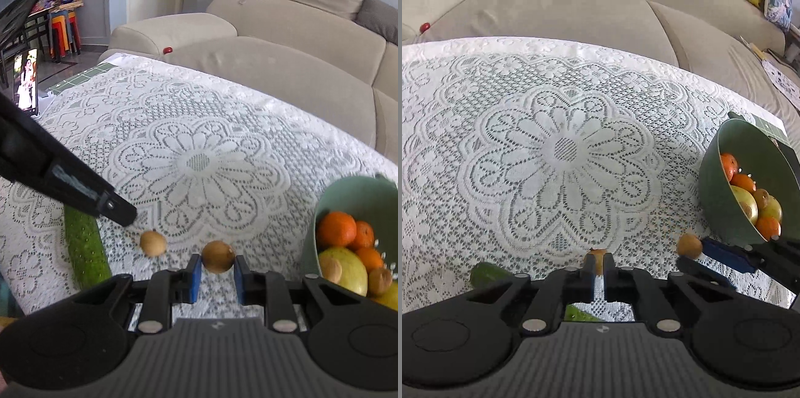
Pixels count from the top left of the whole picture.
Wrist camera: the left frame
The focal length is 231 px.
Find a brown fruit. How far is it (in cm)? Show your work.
Location: (217, 256)
Edges: (211, 241), (225, 272)
Size in the image = sqrt((225 - 211)^2 + (272 - 241)^2) = 34 px
Actual size: about 2.1 cm
Depth = focal length * actual size / size in the image = 231 * 2.1 / 34 = 14.3 cm
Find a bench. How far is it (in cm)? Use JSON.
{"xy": [283, 76], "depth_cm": 58.2}
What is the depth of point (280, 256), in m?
0.248
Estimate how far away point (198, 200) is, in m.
0.282
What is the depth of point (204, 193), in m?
0.291
